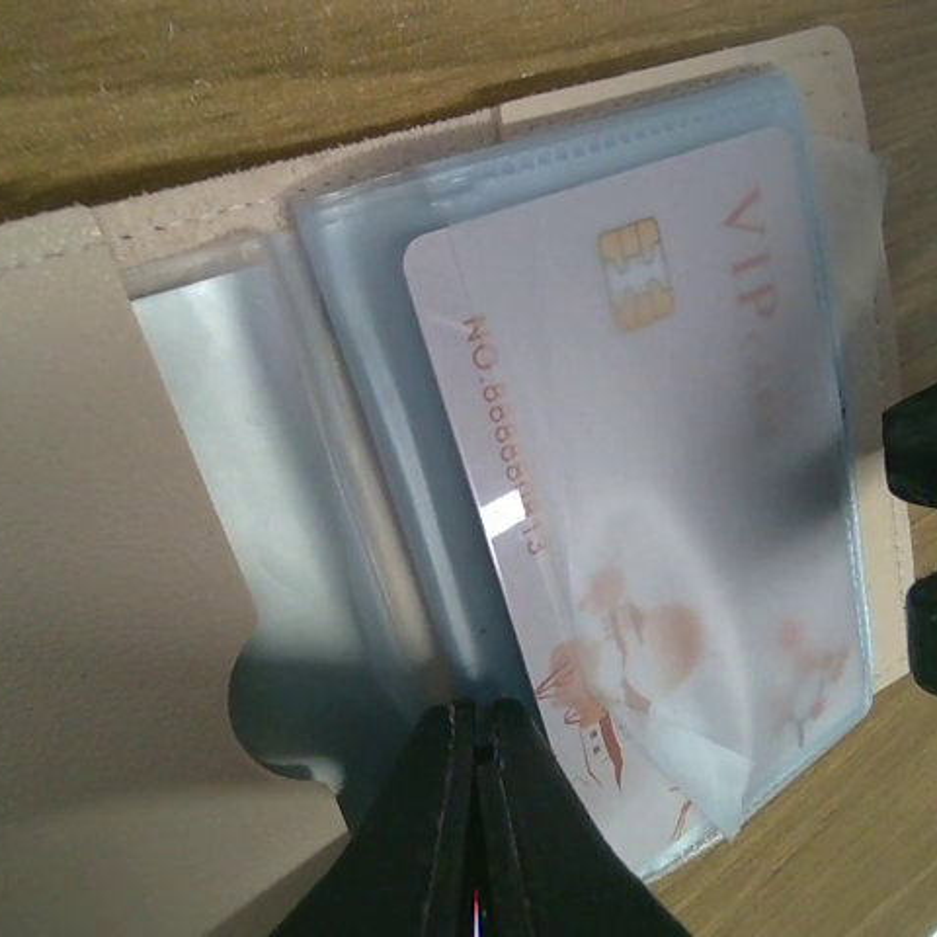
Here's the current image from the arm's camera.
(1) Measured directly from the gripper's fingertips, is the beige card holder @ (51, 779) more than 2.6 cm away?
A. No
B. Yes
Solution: B
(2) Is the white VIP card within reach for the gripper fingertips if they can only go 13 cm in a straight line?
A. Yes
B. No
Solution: A
